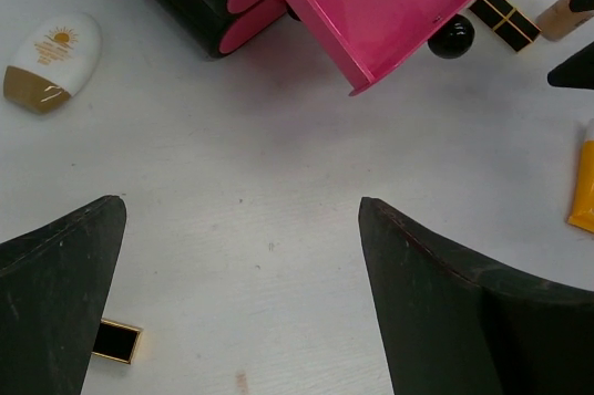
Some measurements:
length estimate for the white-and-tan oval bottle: 0.10 metres.
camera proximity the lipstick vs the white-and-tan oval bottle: The white-and-tan oval bottle.
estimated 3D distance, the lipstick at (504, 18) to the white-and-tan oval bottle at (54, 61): 0.44 metres.
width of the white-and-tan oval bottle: 0.06 metres.
